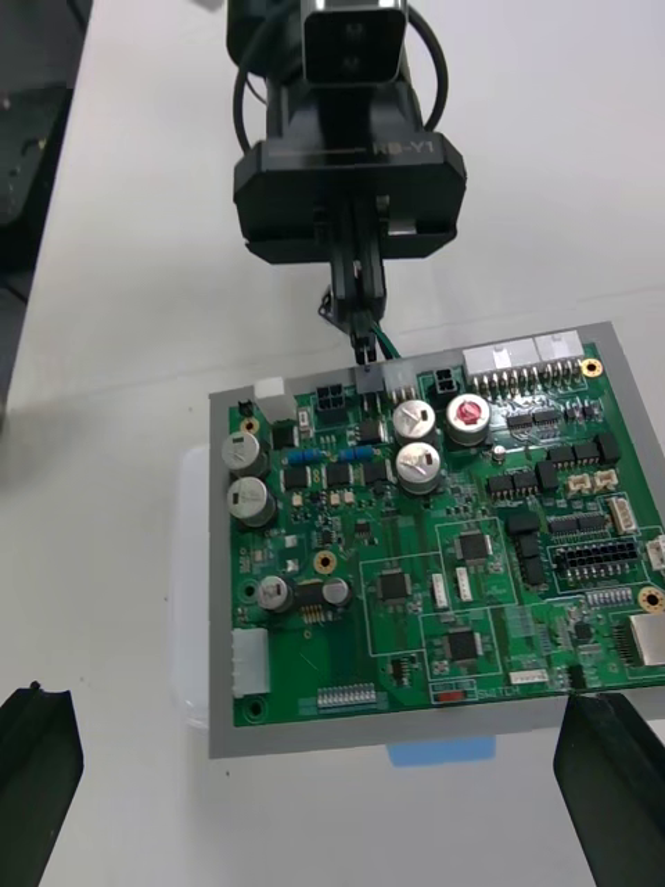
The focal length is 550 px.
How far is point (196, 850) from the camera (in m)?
0.317
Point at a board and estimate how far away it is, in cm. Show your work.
Pixel: (408, 620)
Endpoints: (421, 374), (457, 704)
Apparent size = √((457 − 421)² + (704 − 374)²) = 332 px
Real size ≈ 13.8 cm
Depth = focal length × real size / apparent size = 550 × 13.8 / 332 = 22.9 cm
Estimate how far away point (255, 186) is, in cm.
26.4
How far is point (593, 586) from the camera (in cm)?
20.0
